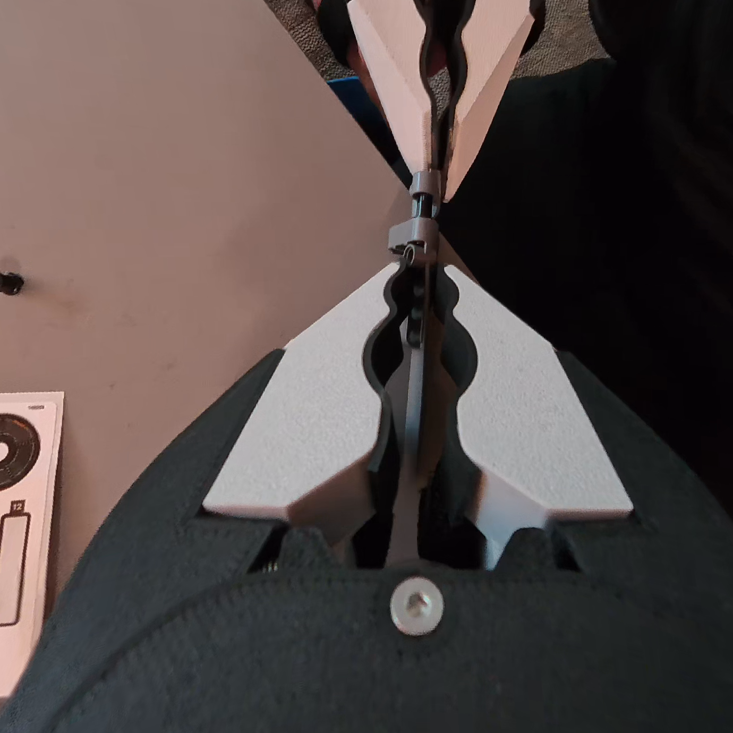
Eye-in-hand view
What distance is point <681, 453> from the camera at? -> 0.281 meters
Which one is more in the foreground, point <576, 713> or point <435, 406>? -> point <576, 713>
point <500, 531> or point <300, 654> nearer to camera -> point <300, 654>
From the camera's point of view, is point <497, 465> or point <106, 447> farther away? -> point <106, 447>
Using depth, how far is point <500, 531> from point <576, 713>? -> 0.028 meters
